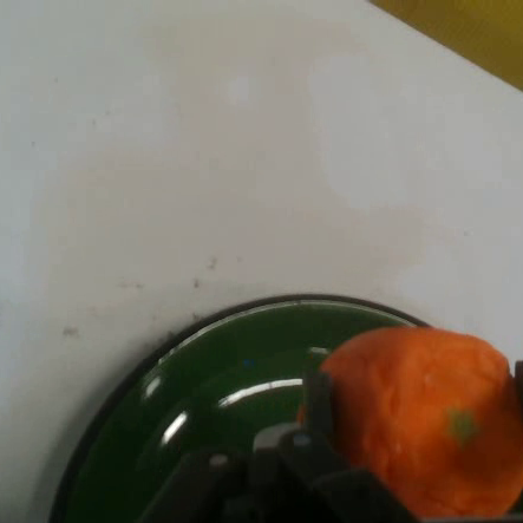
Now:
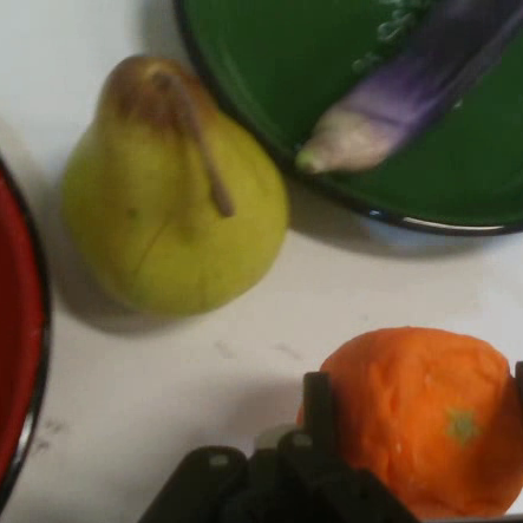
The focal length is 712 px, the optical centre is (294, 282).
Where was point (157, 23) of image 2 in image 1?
out of view
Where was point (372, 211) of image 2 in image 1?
out of view
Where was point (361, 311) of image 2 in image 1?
out of view
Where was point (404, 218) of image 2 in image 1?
out of view
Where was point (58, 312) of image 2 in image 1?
out of view
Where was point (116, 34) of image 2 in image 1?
out of view
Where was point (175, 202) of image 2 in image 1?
out of view
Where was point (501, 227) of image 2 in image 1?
out of view
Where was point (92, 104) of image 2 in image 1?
out of view
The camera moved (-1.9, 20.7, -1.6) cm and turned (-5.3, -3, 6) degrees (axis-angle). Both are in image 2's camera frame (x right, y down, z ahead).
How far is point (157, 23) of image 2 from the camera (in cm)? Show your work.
Same point in image 1: out of view, so can't triangulate
Estimated depth ≈ 30.8 cm
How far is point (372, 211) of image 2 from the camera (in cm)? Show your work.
Same point in image 1: out of view, so can't triangulate
Estimated depth ≈ 27.2 cm
